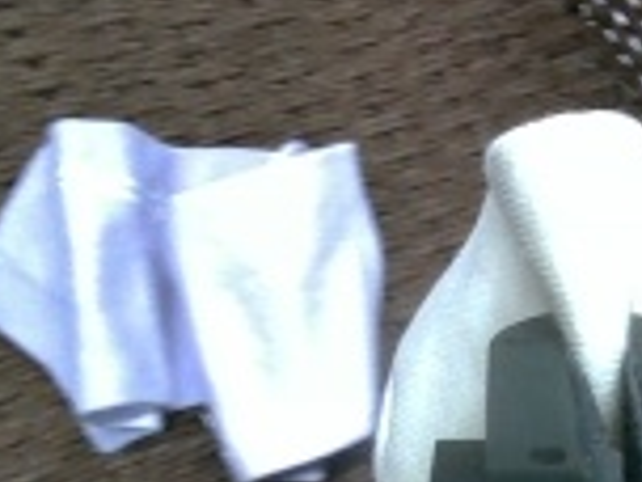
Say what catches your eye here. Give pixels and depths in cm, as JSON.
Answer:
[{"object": "white sock", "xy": [568, 230], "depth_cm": 12.0}, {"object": "lilac sock", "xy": [179, 302], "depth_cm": 27.3}]

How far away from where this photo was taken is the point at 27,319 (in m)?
0.28

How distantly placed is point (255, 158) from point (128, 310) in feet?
0.24

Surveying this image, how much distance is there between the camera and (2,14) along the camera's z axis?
325mm

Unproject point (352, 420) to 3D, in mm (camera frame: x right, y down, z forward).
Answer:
(9, 51, 260)

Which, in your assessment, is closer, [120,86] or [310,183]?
[310,183]

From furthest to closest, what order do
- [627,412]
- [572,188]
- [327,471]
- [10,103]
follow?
1. [10,103]
2. [327,471]
3. [572,188]
4. [627,412]

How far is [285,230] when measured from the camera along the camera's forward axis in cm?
26.4

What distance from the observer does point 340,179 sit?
27.5 cm

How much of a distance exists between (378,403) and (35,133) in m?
0.14

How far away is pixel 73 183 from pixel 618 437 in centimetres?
20.0

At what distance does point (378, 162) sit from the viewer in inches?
12.63

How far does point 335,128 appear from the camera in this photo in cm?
32.4

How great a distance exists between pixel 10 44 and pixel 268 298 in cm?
12.7

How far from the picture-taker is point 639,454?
0.08 meters

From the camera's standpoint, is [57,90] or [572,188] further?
[57,90]

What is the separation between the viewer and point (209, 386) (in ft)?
0.86

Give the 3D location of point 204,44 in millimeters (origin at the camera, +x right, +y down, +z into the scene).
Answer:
(-36, -65, 329)
